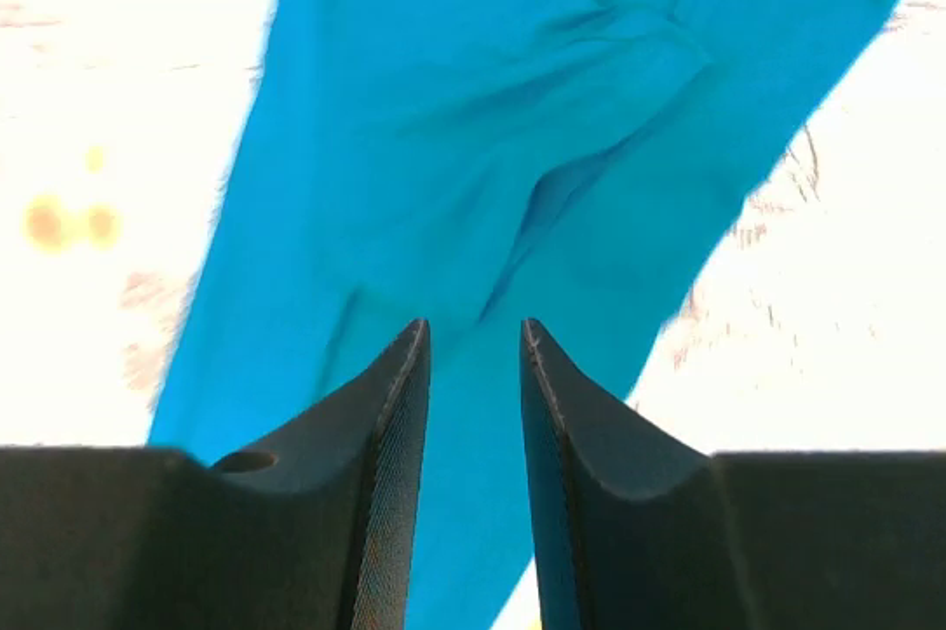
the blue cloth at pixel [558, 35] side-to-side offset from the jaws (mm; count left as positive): -35
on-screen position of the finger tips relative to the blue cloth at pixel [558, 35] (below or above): below
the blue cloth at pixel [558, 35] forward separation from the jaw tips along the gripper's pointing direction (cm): 18.0
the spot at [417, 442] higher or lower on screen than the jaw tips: lower
